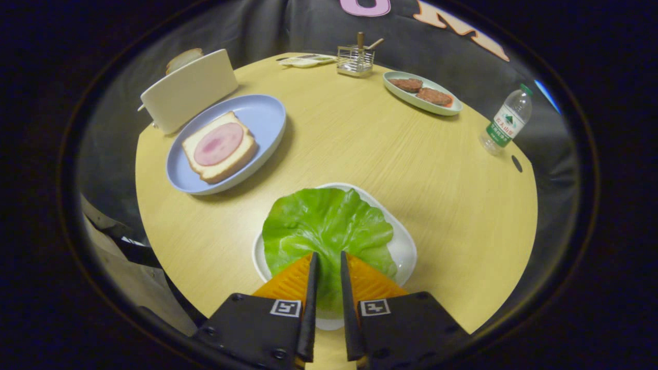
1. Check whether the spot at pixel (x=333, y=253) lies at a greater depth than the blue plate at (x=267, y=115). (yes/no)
No.
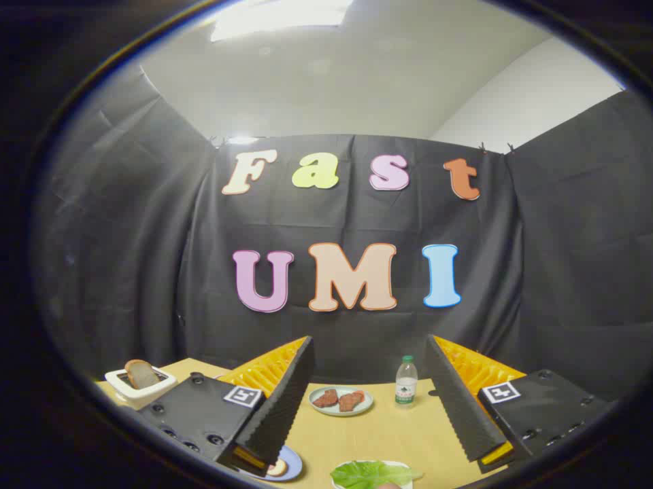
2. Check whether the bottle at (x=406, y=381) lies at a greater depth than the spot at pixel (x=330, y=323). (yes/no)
No.
